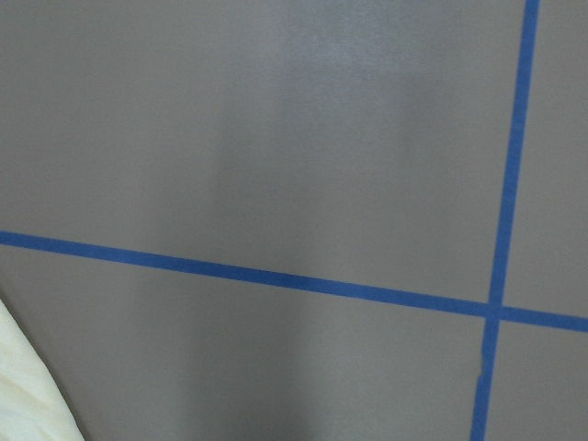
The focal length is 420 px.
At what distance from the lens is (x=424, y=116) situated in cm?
30.2

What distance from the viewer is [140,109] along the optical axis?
1.025ft

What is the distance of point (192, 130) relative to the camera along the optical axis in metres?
0.31

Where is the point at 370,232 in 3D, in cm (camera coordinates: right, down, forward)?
(5.4, 1.0, 30.2)

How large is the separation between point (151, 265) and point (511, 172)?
0.27 meters

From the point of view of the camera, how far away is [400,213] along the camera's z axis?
0.989 feet

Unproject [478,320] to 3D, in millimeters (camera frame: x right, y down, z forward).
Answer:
(128, 71, 297)

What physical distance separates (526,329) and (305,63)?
9.62 inches

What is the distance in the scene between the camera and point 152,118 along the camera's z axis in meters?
0.31

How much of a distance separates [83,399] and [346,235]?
0.23 meters

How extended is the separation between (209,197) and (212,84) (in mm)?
82

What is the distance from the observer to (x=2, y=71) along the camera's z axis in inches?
12.54

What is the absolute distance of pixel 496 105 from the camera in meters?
0.30

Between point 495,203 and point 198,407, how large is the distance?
256 millimetres

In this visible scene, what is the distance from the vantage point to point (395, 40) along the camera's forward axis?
0.30m

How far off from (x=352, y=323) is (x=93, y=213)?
205mm

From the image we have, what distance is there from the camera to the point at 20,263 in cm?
31.3

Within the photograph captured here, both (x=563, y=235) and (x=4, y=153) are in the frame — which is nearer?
(x=563, y=235)

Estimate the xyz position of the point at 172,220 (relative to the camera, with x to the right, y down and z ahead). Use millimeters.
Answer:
(-89, 1, 309)
